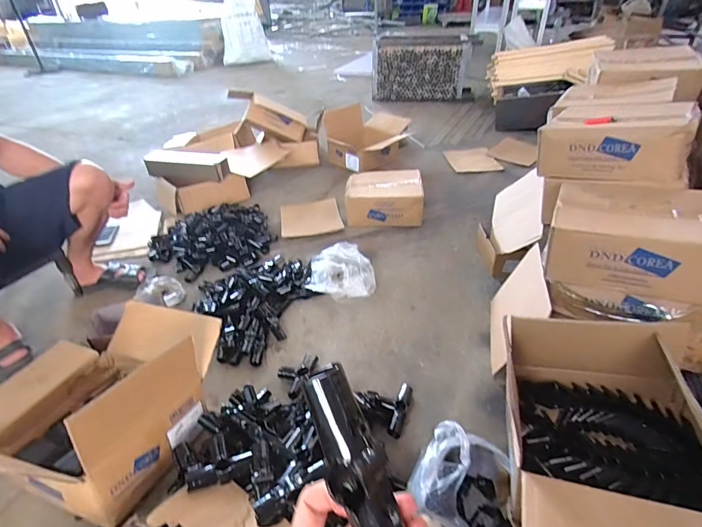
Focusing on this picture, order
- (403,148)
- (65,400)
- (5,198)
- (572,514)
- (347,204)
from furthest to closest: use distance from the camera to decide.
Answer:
(403,148)
(347,204)
(5,198)
(65,400)
(572,514)

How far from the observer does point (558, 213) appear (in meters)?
0.941

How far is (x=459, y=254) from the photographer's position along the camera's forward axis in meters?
1.546

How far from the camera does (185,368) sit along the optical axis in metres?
0.837

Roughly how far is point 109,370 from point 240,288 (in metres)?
0.434

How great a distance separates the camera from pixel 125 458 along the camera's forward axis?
726 mm

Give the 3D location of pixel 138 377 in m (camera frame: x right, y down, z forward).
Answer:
(-0.395, 0.211, 0.721)

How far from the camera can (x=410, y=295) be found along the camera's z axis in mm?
1349

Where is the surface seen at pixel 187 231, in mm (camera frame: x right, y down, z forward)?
(-664, -128, 1577)

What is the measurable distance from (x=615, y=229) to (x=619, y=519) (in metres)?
0.539

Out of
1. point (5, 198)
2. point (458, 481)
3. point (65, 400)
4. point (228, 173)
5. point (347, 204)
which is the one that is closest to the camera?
point (458, 481)

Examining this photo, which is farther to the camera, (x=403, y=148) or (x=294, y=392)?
(x=403, y=148)

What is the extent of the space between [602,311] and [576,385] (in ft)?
0.616

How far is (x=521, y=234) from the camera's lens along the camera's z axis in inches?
51.27

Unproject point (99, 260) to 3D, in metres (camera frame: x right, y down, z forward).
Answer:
(-1.000, -0.011, 1.538)

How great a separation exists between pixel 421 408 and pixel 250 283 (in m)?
0.667

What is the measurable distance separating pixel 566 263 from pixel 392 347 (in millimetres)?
511

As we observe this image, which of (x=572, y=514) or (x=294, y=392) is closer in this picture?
(x=572, y=514)

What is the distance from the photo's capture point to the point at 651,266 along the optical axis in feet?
2.650

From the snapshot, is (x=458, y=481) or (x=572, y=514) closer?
(x=572, y=514)

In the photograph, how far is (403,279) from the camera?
1.429m

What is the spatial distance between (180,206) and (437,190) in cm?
131.2

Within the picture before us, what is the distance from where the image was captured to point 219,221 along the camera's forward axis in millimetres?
1616
